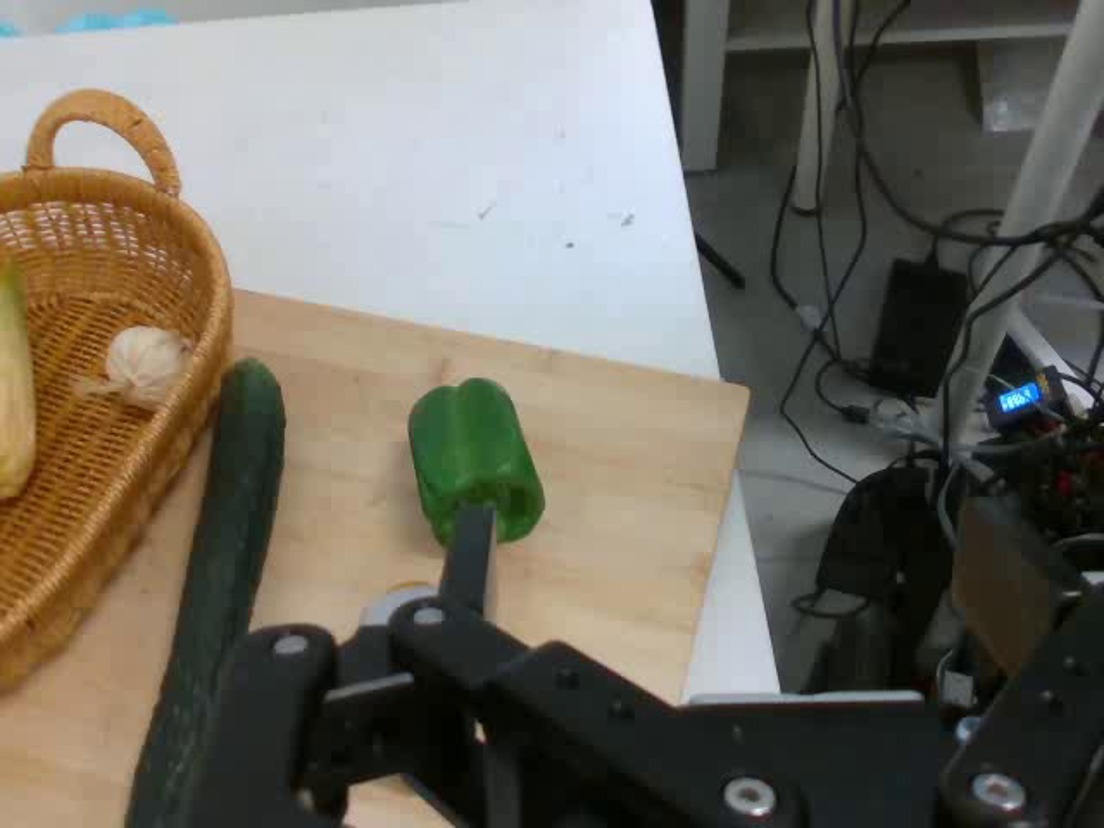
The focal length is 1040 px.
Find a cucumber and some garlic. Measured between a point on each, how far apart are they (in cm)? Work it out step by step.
Cucumber: at (247, 452), depth ≈ 57.5 cm
Garlic: at (147, 357), depth ≈ 60.3 cm
Offset across the image ≈ 8.4 cm
Depth offset = 60.3 − 57.5 = 2.8 cm
Distance = √(offset across the image² + depth offset²) = √(8.4² + 2.8²) = 8.9 cm
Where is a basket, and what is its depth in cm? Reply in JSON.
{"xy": [112, 254], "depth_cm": 69.7}
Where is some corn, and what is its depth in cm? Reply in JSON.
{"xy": [18, 375], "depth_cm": 60.7}
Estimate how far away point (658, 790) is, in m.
0.096
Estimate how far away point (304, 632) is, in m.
0.132
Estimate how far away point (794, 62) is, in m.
2.252
